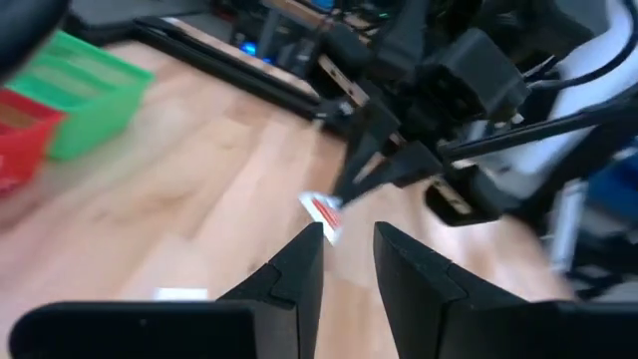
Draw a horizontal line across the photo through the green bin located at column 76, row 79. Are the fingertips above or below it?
below

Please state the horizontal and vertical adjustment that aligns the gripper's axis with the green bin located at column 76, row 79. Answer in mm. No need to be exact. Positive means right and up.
-251, 44

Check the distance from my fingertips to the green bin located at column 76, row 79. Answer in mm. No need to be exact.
345

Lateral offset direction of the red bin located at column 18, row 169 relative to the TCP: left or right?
left

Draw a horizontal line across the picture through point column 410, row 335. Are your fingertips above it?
yes

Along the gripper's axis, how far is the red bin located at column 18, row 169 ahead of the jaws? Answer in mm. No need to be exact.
102

